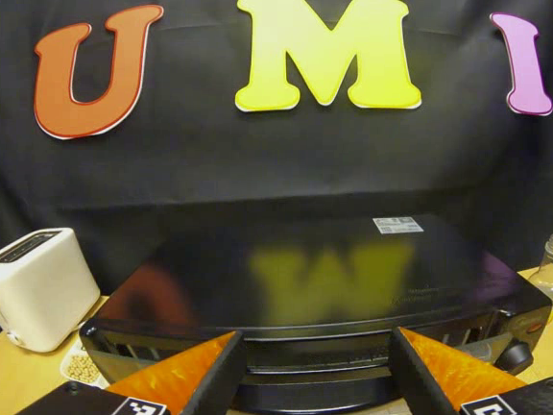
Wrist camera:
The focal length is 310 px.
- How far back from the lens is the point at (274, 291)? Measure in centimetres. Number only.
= 19.3
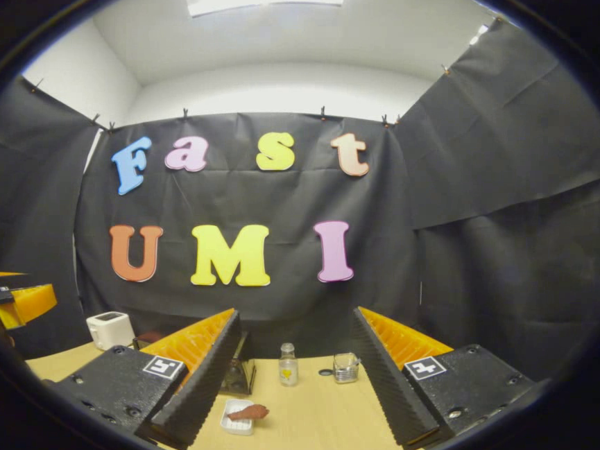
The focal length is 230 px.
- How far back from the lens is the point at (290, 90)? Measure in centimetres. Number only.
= 139.1
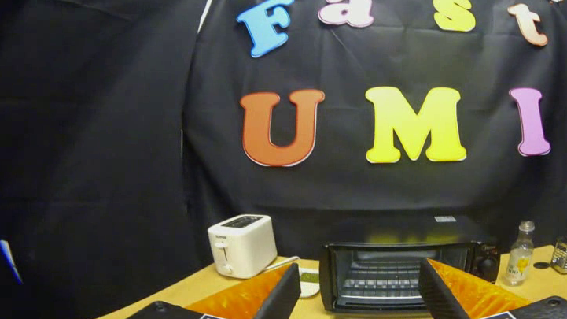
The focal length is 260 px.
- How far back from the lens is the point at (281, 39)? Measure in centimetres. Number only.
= 90.2
